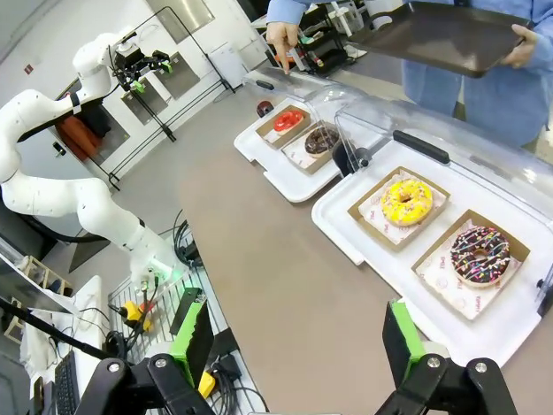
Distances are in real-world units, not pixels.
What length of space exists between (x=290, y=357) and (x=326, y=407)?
108mm

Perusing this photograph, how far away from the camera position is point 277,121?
0.936 m

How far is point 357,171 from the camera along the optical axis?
2.091 feet

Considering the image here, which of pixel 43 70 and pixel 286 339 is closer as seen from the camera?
pixel 286 339

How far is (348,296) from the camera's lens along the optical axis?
1.660 feet

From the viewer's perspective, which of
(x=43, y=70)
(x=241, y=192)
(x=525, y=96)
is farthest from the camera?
(x=43, y=70)

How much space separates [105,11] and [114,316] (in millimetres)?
3526

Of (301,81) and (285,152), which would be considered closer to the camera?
(301,81)

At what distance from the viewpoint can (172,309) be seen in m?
0.909

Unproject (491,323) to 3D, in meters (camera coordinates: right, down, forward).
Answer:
(0.289, 0.154, 0.345)

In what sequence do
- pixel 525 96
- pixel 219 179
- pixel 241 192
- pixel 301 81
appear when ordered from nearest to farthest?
1. pixel 525 96
2. pixel 301 81
3. pixel 241 192
4. pixel 219 179

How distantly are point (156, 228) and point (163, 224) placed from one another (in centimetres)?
8.9

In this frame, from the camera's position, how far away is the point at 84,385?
772 mm

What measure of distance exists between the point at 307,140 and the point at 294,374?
1.832ft

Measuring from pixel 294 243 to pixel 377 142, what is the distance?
266mm

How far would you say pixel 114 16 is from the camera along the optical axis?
116.40 inches

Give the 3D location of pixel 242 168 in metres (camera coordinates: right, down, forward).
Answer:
(-0.096, -0.112, 0.915)

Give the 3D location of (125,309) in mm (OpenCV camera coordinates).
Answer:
(-468, 311, 886)

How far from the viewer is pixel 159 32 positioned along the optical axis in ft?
10.864

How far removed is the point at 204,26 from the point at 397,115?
3.848m

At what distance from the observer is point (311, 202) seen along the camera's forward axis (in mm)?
691

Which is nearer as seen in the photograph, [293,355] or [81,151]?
[293,355]

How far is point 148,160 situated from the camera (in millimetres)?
3809
